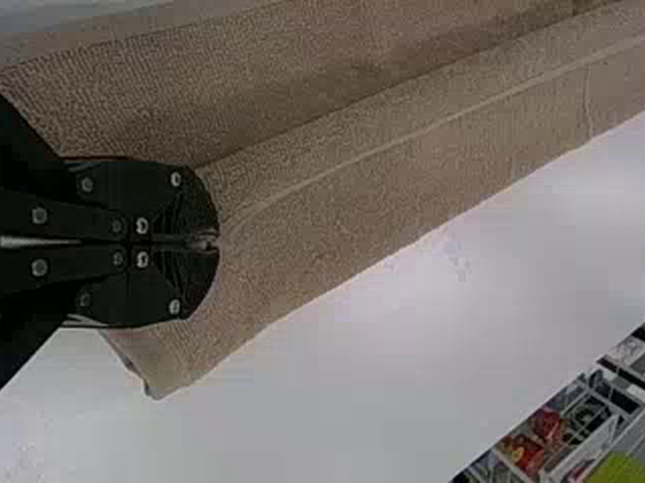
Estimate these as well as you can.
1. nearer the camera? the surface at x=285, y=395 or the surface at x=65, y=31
The surface at x=65, y=31
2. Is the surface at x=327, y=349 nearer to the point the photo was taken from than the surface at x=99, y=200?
Nope
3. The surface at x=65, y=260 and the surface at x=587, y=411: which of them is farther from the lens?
The surface at x=587, y=411
